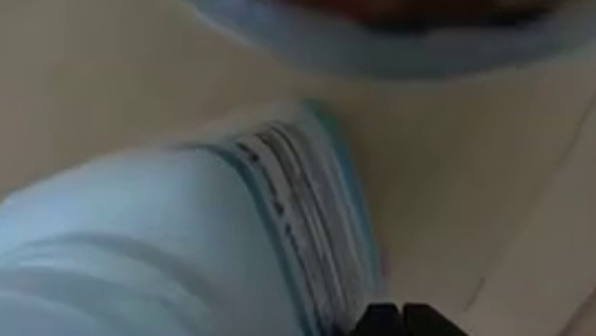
Camera-wise, the surface at column 401, row 127 or the surface at column 532, row 297, which is closer?

the surface at column 401, row 127

Quick one: depth of the surface at column 448, row 199?

0.140 m

In this picture, how far from the camera is the surface at column 412, row 254?

0.143 m

distance from camera to the surface at column 250, row 78?

0.139 m

how far apart the surface at column 212, row 83 and the surface at column 250, row 78

0.008 m

How far is the surface at column 416, row 270 from where the picture was taken?

0.144 m

Camera-to-surface at column 212, row 83 range?

0.141 m

